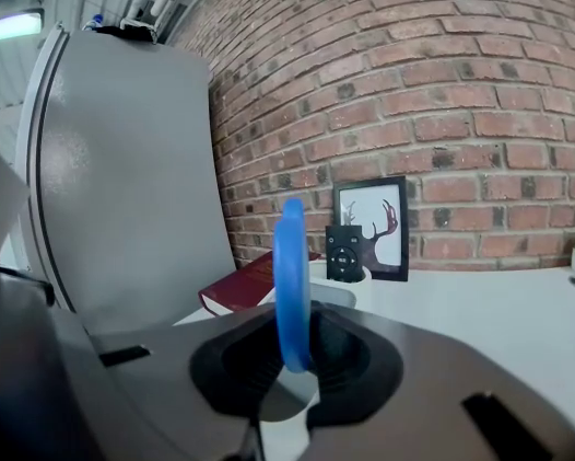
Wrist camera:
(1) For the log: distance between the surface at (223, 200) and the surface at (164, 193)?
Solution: 27 cm
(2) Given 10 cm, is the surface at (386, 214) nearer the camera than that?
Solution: no
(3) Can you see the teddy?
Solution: no
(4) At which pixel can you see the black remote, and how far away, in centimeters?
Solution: (344, 251), 17 cm
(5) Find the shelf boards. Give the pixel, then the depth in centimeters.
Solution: not in the image
